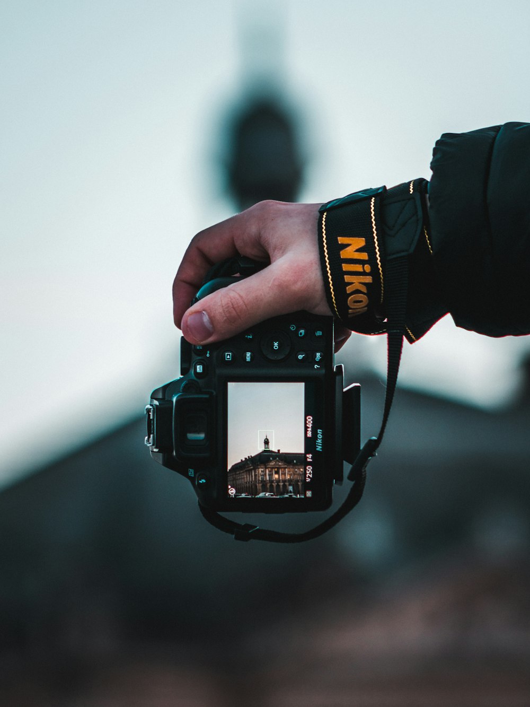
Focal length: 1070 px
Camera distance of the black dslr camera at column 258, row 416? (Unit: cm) 55.8 cm
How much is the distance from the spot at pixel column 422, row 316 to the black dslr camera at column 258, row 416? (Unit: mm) 100 mm
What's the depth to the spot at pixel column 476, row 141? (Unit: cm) 51.0 cm
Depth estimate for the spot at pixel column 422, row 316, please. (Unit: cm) 55.1 cm
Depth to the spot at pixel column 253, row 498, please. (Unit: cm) 54.9 cm
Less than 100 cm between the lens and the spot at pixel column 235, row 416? yep
